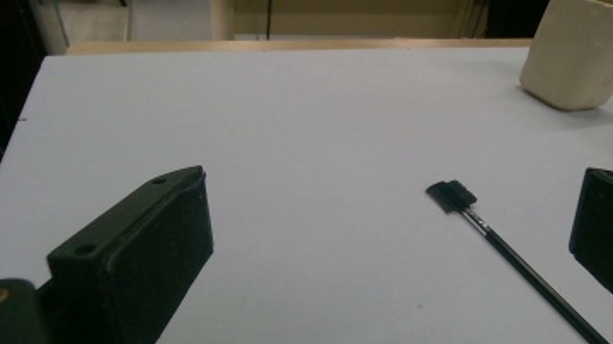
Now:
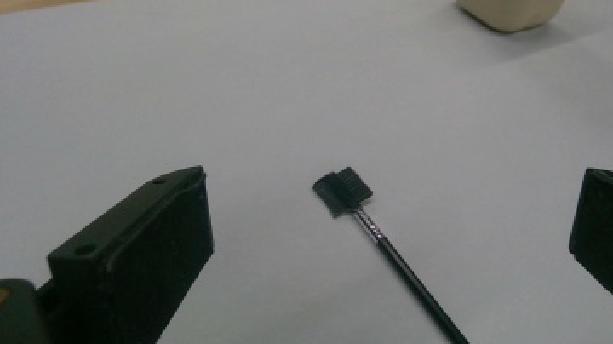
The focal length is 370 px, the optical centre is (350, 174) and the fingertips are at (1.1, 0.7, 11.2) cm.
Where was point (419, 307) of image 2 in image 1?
[530, 286]
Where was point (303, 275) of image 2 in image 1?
[427, 249]
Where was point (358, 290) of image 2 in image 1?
[475, 266]
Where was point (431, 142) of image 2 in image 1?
[517, 174]
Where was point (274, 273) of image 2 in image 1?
[403, 245]
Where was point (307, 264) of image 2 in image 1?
[429, 242]
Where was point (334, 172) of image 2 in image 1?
[444, 182]
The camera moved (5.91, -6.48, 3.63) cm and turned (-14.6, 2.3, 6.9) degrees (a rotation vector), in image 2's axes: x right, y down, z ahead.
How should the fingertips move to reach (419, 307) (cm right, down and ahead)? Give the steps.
Same point in image 1: (530, 286)
Lens distortion: small
Without the rotation = (530, 286) rotated by (14.6, -2.3, -6.9) degrees = (512, 168)
Parallax in y = 168 − 307 = -139 px
Pixels from centre = 168 − 174 = -6 px
Depth = (focal length × move down − pixels from centre × move ahead) ÷ parallax = (370 × (-6.48) − (-6) × 3.63) ÷ (-139) = (-2397.6 − (-21.78)) ÷ (-139) = -2375.82 ÷ (-139) = 17.1 cm
Right of the camera = (x − centre x) × depth ÷ focal length = (419 − 350) × 17.1 ÷ 370 = 3.2 cm
Down from the camera = (y − centre y) × depth ÷ focal length = (307 − 174) × 17.1 ÷ 370 = 6.1 cm
From the fingertips = (right, down, depth) − fingertips = (3.2, 6.1, 17.1) − (1.1, 0.7, 11.2) = (2.1, 5.4, 5.9) cm
Between the fingers? no
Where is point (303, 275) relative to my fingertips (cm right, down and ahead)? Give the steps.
Same point in image 1: (427, 249)
Lens distortion: small
Without the rotation = (427, 249) rotated by (14.6, -2.3, -6.9) degrees = (413, 145)
Parallax in y = 145 − 275 = -130 px
Pixels from centre = 145 − 174 = -29 px
Depth = (focal length × move down − pixels from centre × move ahead) ÷ parallax = (370 × (-6.48) − (-29) × 3.63) ÷ (-130) = (-2397.6 − (-105.27)) ÷ (-130) = -2292.33 ÷ (-130) = 17.6 cm
Right of the camera = (x − centre x) × depth ÷ focal length = (303 − 350) × 17.6 ÷ 370 = -2.2 cm
Down from the camera = (y − centre y) × depth ÷ focal length = (275 − 174) × 17.6 ÷ 370 = 4.8 cm
From the fingertips = (right, down, depth) − fingertips = (-2.2, 4.8, 17.6) − (1.1, 0.7, 11.2) = (-3.3, 4.1, 6.4) cm
Between the fingers? no
